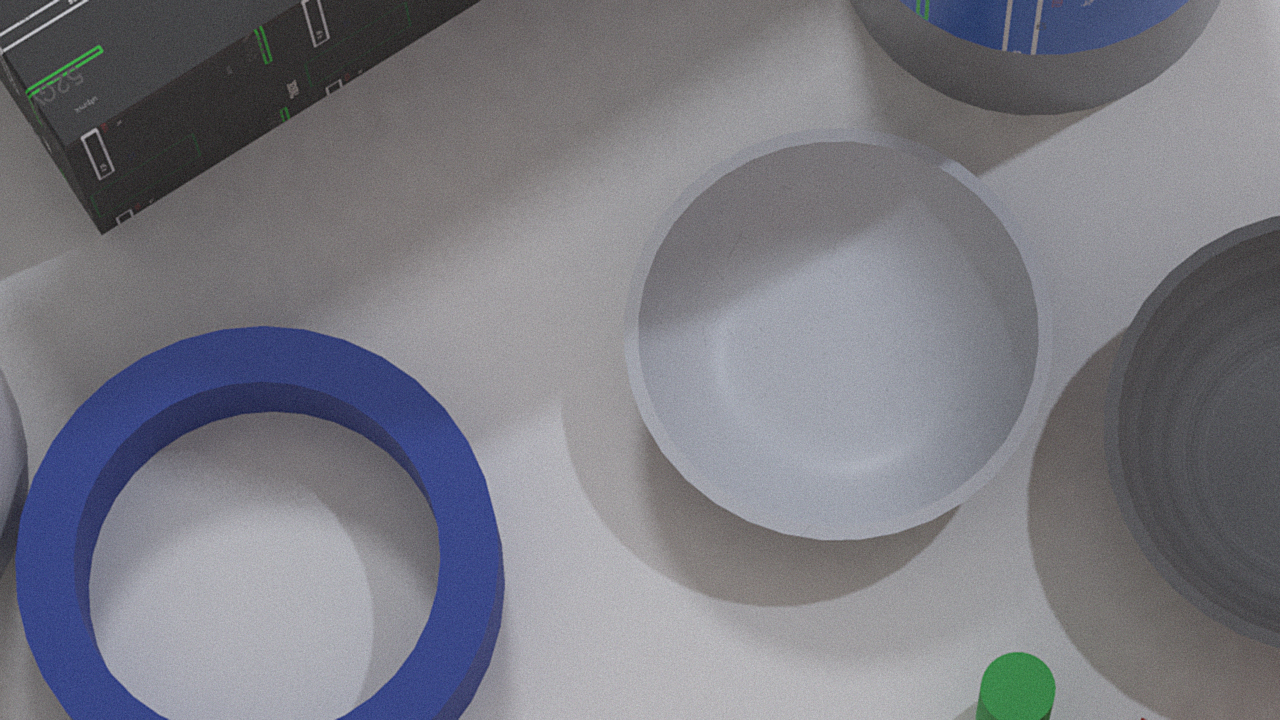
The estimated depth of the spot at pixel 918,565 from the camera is 1.07 m.
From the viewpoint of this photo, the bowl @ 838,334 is 1.08 m away.
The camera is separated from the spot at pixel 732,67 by 1.10 m.
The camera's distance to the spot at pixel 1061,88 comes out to 1.08 m.
